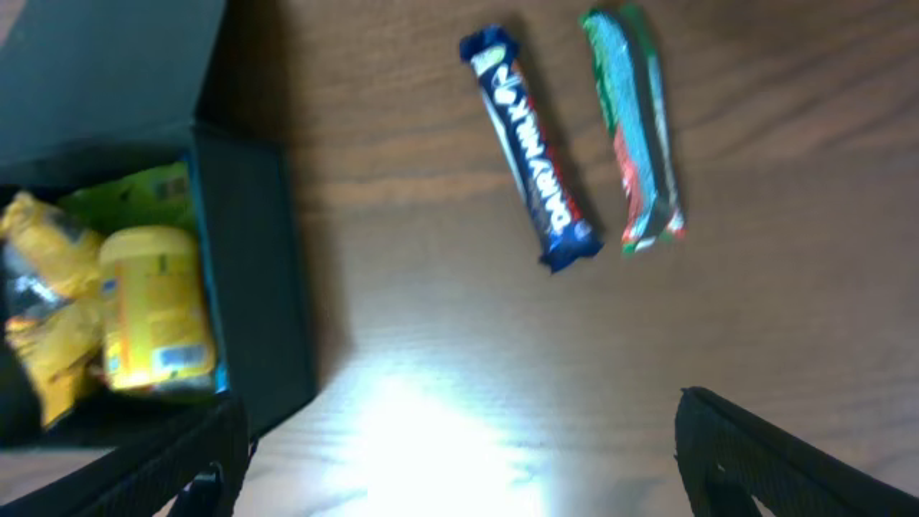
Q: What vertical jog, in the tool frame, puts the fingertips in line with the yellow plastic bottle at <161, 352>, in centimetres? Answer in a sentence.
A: The TCP, moving up or down in the gripper frame to center on the yellow plastic bottle at <161, 352>, needs to go 8.6 centimetres down.
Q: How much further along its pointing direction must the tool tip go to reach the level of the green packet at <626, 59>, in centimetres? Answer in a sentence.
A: Along the tool axis, the green packet at <626, 59> sits beyond the tool tip by 19.0 centimetres.
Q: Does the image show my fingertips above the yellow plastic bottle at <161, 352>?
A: No.
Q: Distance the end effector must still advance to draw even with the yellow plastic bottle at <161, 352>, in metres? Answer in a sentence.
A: The remaining forward travel before the fingers are even with the yellow plastic bottle at <161, 352> is 0.141 metres.
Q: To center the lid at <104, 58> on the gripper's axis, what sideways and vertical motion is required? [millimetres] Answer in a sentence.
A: The in-plane displacement from the gripper axis to the lid at <104, 58> amounts to 223 millimetres left and 64 millimetres up.
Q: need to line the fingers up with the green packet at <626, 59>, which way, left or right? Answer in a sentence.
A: With respect to the fingers, the green packet at <626, 59> is located on the right.
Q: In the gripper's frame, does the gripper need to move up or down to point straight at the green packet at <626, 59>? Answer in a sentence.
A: To aim directly at the green packet at <626, 59>, the end effector must shift, in its own frame, up.
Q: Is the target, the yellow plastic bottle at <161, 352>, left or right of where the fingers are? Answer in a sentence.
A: To center on the yellow plastic bottle at <161, 352>, the arm must translate left.
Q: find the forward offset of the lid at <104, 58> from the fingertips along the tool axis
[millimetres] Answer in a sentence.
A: The forward offset of the lid at <104, 58> from the gripper's fingertips along the tool axis is 242 millimetres.
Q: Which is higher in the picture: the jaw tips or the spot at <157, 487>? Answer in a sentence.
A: The jaw tips are higher in the picture.
